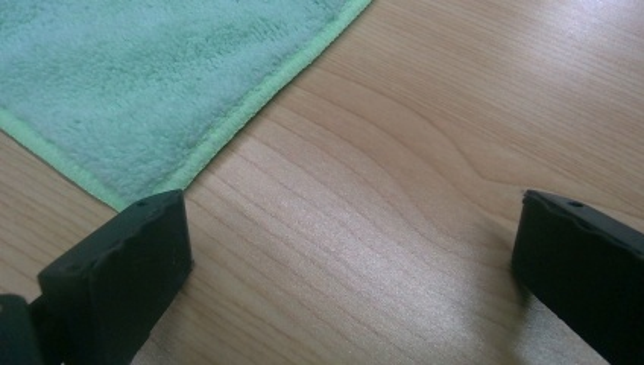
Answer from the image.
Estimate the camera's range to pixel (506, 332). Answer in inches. It's 3.5 inches away.
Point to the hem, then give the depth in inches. (251, 107), 4.7 inches
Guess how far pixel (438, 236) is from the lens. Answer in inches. Its depth is about 3.9 inches.
